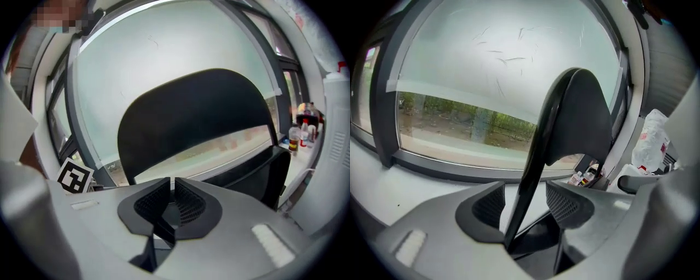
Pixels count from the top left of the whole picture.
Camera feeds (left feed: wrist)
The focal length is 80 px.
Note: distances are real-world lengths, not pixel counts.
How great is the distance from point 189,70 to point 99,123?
0.696 m

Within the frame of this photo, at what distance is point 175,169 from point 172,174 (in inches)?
2.12

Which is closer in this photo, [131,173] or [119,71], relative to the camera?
[131,173]

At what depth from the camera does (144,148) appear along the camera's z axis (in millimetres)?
207

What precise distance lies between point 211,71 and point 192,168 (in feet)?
1.851

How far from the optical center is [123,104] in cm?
44.3

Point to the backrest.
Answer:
(196, 115)

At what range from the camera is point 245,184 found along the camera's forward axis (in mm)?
351

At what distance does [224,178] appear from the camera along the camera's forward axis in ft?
1.471

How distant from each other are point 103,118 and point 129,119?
1.565 ft

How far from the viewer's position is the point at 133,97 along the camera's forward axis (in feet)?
1.415

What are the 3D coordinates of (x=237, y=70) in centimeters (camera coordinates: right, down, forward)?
(38.8, -42.0, 35.5)

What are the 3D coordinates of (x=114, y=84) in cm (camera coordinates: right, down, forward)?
(-39.1, -34.8, 41.0)

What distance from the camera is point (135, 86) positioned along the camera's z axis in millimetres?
414

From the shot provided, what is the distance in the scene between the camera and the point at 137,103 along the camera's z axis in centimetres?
19.3

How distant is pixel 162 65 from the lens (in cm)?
37.8

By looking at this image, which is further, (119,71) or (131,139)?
(119,71)

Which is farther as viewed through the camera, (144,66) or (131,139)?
(144,66)
